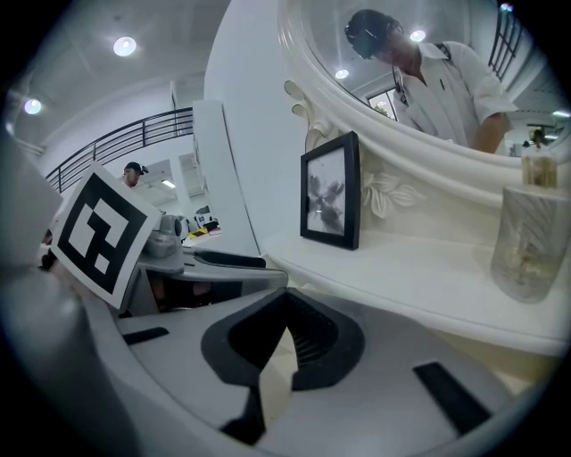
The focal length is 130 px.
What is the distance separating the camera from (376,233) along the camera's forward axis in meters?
0.19

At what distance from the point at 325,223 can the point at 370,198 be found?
81mm

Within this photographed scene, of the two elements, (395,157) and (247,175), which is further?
(247,175)

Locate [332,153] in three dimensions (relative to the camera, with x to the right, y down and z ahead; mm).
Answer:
(69, -107, 184)

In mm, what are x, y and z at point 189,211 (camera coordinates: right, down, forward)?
(-2193, -293, 2655)

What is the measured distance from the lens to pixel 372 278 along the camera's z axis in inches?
4.32

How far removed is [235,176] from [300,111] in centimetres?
96.7

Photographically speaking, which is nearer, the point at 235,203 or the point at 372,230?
the point at 372,230

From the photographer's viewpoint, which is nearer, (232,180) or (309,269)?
(309,269)

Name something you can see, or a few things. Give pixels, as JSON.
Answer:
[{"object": "glass bottle", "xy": [525, 240]}]

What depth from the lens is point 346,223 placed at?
0.17 meters

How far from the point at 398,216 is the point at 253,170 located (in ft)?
2.26

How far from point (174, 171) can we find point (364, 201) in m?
3.67

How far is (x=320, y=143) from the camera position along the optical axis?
0.747ft

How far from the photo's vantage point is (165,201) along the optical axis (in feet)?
8.57

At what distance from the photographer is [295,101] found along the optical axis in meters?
0.24

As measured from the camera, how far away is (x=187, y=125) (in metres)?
2.55

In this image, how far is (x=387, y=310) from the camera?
0.260ft
